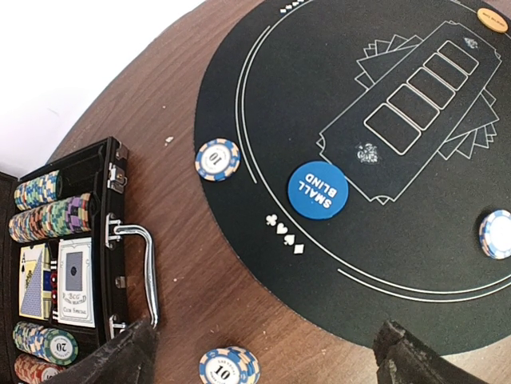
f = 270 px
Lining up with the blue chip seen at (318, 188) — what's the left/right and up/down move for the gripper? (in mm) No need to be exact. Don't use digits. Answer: forty-two millimetres to the right and seven millimetres up
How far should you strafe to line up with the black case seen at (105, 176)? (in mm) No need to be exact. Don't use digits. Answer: one hundred fifty-six millimetres to the left
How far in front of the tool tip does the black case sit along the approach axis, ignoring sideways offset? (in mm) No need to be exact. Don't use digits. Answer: one hundred fifty-seven millimetres
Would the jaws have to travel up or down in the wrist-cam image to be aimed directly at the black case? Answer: up
